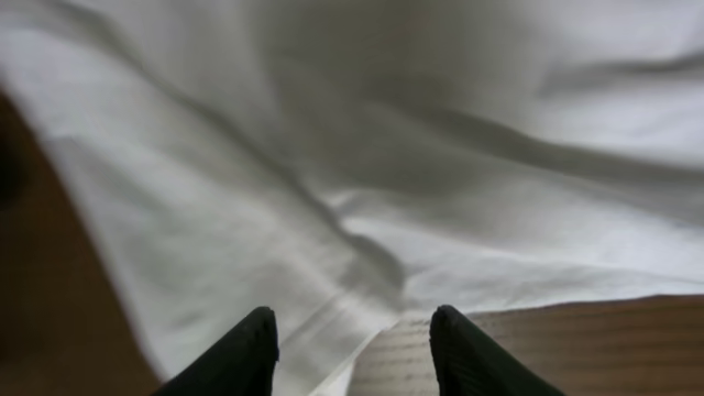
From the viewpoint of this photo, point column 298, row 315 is 0.15 metres away.
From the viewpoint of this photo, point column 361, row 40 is 0.12 metres away.
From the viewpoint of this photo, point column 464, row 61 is 0.12 metres away.
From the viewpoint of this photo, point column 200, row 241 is 0.14 metres away.
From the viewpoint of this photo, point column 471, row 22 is 0.12 metres away.
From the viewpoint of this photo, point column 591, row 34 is 0.12 metres away.
